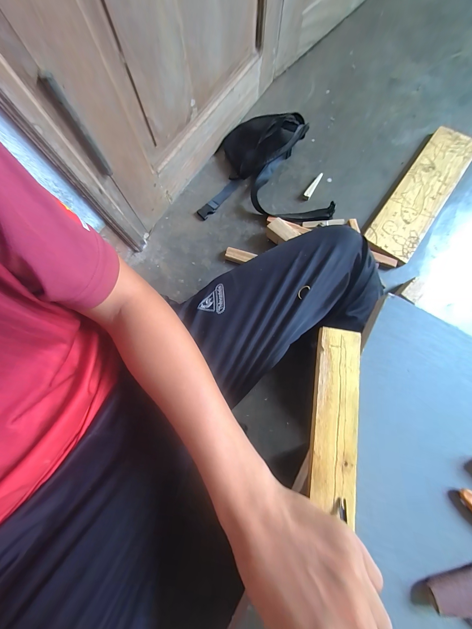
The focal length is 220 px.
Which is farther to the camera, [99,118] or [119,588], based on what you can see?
[99,118]

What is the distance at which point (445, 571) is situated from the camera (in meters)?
0.198

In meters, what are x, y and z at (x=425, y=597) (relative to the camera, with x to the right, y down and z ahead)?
(0.166, 0.248, 0.195)

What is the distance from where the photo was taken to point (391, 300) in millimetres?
262

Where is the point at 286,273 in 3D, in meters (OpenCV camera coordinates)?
(0.077, -0.063, 0.343)

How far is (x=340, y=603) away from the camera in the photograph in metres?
0.142

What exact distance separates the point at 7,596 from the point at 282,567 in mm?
269

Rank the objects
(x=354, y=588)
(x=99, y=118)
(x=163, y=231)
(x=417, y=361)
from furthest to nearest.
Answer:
(x=163, y=231), (x=99, y=118), (x=417, y=361), (x=354, y=588)

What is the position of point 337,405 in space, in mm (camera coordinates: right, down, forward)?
(101, 90, 220)

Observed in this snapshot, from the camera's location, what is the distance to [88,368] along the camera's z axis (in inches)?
9.72

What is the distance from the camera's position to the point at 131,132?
0.375 meters

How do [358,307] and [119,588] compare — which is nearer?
[119,588]

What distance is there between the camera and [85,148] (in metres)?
0.324

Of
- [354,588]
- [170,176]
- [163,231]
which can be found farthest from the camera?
[163,231]

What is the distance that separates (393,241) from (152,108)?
0.574 meters

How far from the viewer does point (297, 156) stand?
60.1 cm

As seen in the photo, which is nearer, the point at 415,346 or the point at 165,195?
the point at 415,346

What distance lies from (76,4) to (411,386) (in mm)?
562

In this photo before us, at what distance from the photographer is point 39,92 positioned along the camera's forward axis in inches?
10.16

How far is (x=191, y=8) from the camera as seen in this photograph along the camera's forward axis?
14.69 inches

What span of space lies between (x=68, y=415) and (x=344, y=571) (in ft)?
0.879

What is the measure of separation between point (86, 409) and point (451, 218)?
907 millimetres

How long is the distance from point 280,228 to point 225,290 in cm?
24.1
